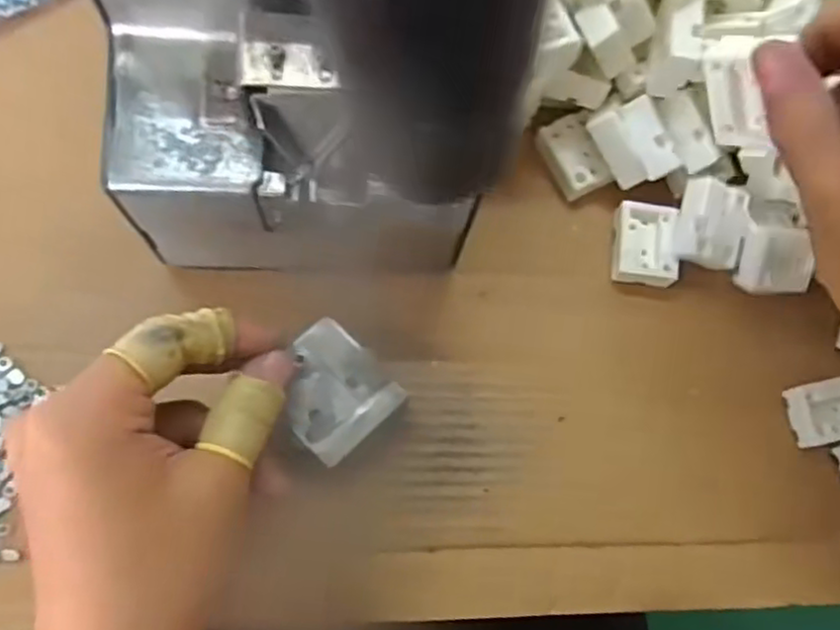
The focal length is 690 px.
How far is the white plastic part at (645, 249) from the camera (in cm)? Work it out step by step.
Edge pixels: (644, 202), (644, 286)
Actual span ≈ 4.0 cm
Apparent span = 286 − 202 = 84 px
Depth = focal length × actual span ÷ apparent span = 690 × 4.0 ÷ 84 = 32.9 cm
